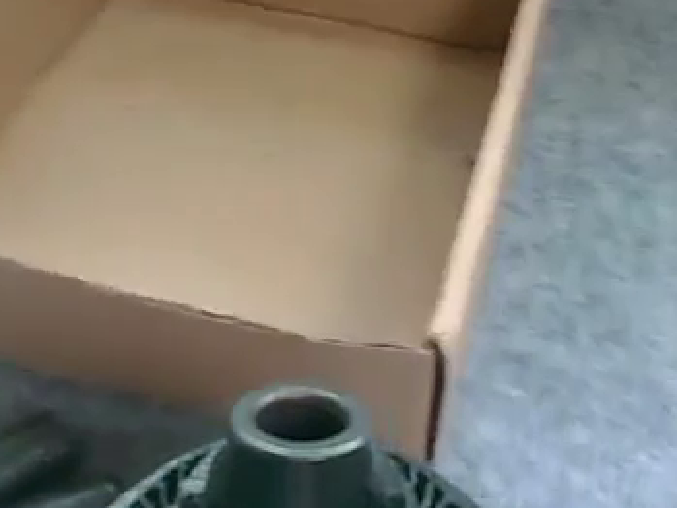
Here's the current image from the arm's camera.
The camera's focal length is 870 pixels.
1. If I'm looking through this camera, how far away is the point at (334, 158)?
32.4 cm
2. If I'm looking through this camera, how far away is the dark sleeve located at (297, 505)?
11.0 cm
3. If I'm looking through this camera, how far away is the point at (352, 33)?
36.8 cm
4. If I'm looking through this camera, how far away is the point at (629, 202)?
29.3 cm
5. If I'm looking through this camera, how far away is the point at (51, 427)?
24.7 cm
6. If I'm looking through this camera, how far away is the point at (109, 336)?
23.9 cm
